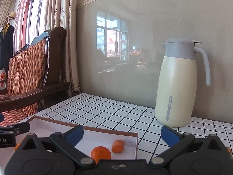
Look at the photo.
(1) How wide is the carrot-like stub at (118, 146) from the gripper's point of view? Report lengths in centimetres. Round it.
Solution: Approx. 3 cm
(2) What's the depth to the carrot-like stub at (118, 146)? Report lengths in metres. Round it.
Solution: Approx. 0.25 m
